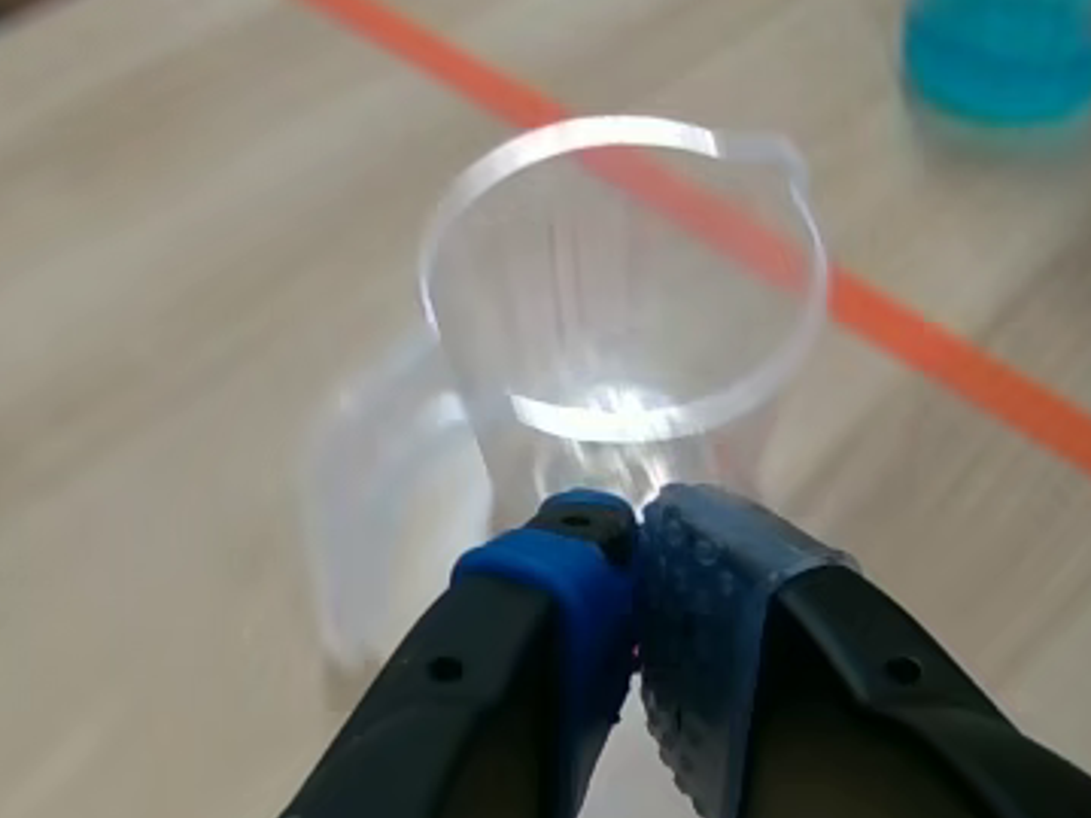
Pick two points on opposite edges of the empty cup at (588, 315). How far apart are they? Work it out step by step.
Physical span ≈ 9.6 cm
Edge pixels: (430, 334), (825, 287)
Apparent span = sqrt((825 - 430)^2 + (334 - 287)^2) = 398 px
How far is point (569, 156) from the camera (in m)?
0.297
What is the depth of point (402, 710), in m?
0.076
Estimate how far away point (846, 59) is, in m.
0.464
